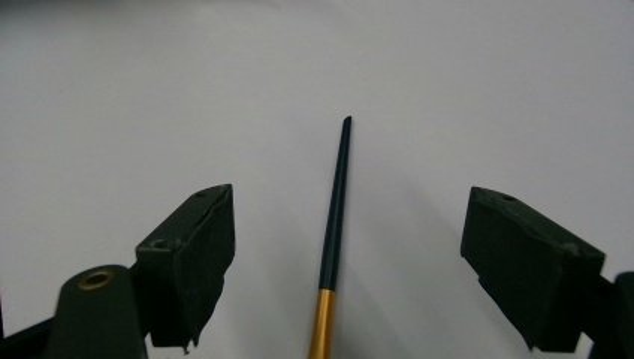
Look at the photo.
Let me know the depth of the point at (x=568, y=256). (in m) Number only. 0.064
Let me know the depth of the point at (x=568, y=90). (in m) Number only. 0.215
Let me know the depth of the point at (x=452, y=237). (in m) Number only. 0.155
